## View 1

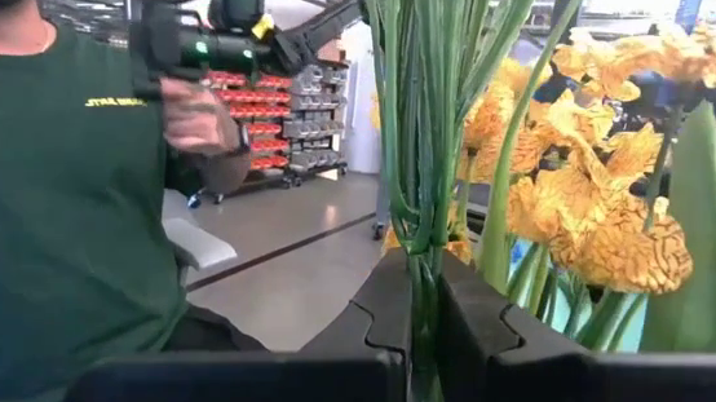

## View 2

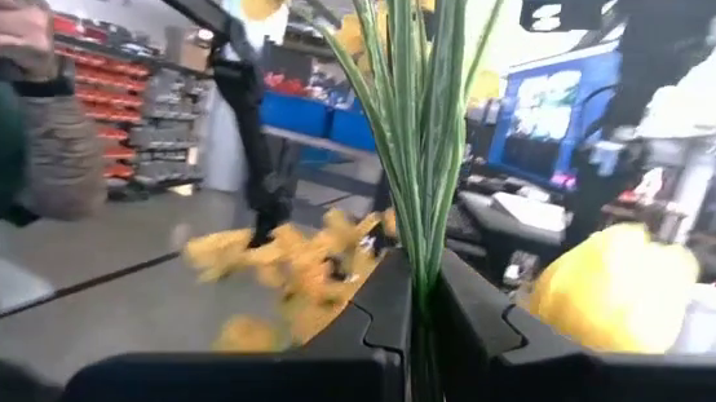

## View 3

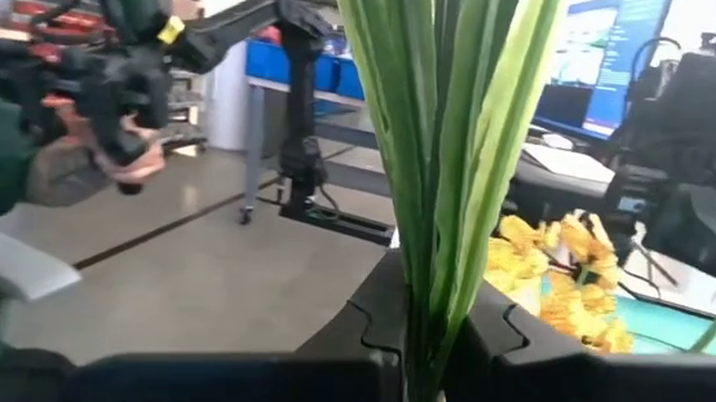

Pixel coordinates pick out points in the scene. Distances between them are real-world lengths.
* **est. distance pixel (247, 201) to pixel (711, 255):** 3.1 m.
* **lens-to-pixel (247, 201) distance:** 3.2 m.
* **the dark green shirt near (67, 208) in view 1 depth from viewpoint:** 0.5 m.
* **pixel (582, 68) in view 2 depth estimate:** 1.1 m.
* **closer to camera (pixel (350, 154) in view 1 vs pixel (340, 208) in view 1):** Pixel (340, 208) in view 1.
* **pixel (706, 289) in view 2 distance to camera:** 2.9 m.
